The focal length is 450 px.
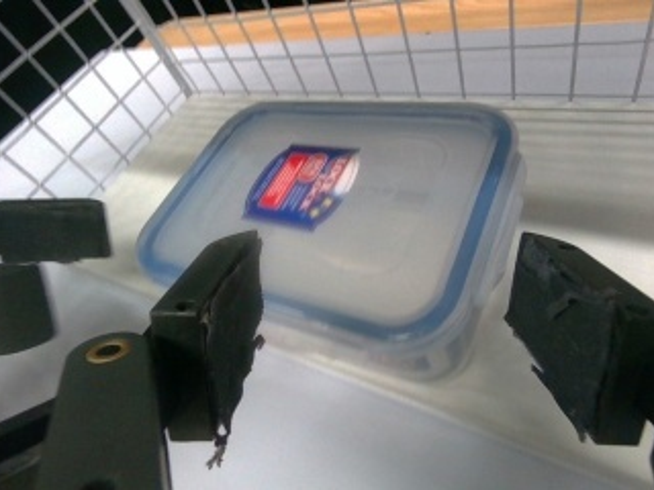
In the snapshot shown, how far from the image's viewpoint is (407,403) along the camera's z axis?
0.162m

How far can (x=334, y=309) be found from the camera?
12.3cm

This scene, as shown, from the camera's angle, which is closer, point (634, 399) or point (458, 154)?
point (634, 399)

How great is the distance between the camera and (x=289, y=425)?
0.174 m

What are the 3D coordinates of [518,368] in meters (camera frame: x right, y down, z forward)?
(0.063, 0.040, 0.143)

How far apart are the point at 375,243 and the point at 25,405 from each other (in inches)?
8.17

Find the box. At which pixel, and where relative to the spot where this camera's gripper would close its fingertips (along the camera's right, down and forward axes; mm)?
(350, 223), offset (-5, -13, 27)

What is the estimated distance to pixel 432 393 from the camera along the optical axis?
14.9 cm

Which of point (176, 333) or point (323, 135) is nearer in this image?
point (176, 333)

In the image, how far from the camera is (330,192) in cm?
14.9

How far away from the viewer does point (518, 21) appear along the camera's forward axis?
277 mm

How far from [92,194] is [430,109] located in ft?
0.799

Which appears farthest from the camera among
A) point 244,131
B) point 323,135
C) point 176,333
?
point 244,131

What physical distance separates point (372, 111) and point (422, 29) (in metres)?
0.183

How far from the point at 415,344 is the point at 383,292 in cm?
1.7

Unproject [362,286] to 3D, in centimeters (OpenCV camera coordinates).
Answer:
(1.0, 1.2, 12.4)

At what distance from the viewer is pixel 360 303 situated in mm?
121

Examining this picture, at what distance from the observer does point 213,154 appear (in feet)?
0.604
